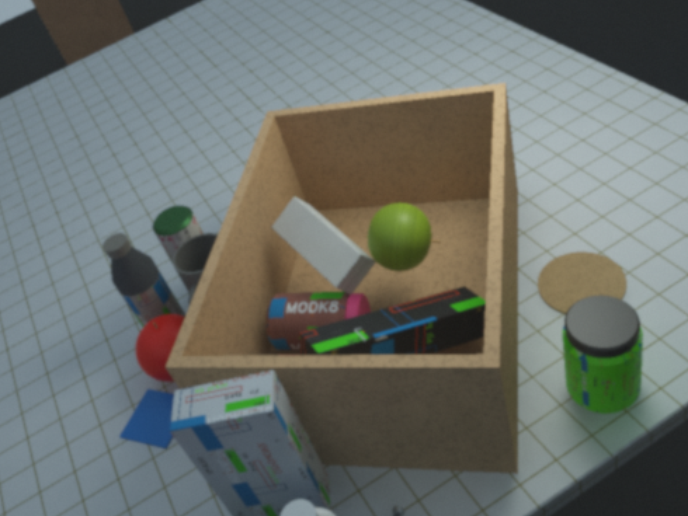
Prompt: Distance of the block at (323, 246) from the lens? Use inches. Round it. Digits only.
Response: 33

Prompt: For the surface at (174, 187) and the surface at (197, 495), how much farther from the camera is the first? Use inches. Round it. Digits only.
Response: 16

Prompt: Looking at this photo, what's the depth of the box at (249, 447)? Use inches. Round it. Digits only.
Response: 25

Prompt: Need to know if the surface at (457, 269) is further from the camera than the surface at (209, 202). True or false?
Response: false

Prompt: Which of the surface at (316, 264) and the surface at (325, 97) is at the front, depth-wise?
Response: surface at (316, 264)

